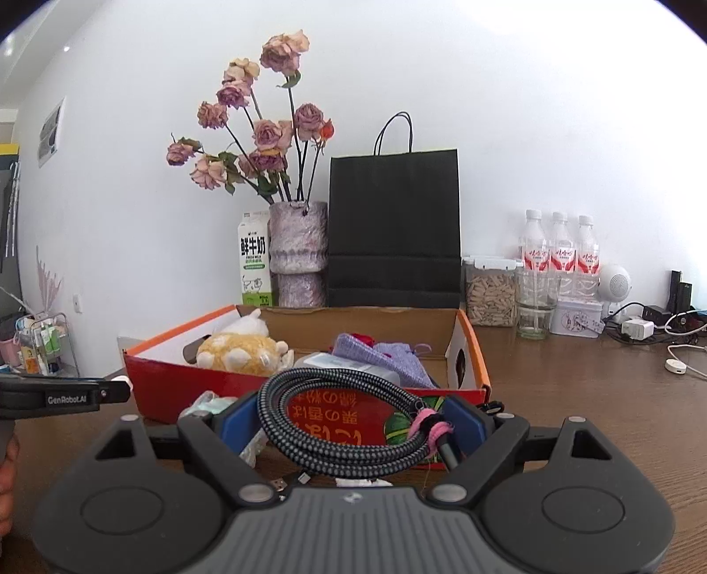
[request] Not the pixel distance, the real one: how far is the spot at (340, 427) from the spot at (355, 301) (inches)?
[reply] 16.6 inches.
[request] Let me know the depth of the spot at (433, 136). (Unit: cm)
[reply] 60.5 centimeters.
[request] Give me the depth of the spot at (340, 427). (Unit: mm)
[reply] 223 millimeters.
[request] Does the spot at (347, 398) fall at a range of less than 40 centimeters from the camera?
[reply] Yes.
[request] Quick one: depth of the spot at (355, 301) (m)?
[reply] 0.630 meters.
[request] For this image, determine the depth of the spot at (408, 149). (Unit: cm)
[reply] 61.5 centimeters.
